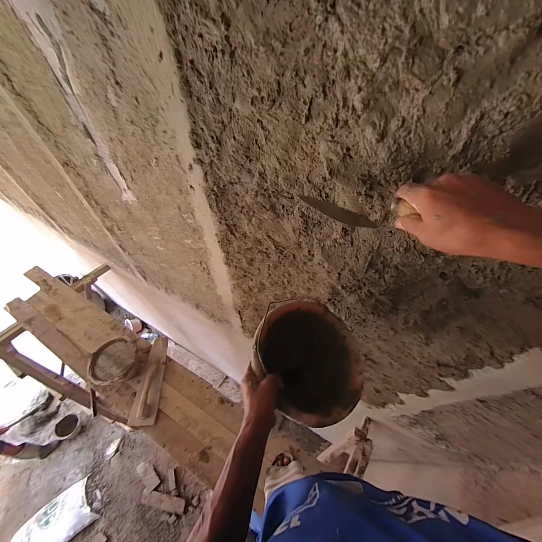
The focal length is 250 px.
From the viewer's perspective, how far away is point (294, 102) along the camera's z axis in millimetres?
384

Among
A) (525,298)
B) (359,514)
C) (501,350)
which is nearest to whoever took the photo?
(359,514)

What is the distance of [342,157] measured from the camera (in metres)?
0.406

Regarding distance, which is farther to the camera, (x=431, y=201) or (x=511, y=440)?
(x=511, y=440)

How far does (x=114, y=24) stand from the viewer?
0.463 metres

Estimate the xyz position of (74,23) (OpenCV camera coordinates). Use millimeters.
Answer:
(-403, -507, 507)

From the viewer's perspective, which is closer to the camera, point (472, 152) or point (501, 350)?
point (472, 152)

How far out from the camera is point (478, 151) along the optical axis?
12.13 inches

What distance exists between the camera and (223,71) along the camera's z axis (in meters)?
0.411

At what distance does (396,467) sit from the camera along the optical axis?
160.5 centimetres

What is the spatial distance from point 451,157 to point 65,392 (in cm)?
293.8

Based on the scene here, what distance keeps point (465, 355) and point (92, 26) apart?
108.8 cm

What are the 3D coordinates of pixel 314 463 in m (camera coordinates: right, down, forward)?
(0.209, 0.917, 1.180)

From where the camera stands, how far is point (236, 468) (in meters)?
0.368

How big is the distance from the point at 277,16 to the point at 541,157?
14.31 inches

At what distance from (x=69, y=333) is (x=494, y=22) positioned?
2199 mm

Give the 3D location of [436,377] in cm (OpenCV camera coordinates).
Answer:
(49.4, 31.8, 73.8)

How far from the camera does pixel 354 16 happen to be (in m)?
0.279

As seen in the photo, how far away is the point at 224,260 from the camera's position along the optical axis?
896 millimetres

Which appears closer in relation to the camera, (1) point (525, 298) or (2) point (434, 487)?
(1) point (525, 298)

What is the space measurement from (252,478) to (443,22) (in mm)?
618

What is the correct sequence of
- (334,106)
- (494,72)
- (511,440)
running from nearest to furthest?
(494,72), (334,106), (511,440)

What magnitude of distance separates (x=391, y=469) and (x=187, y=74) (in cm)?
222.2
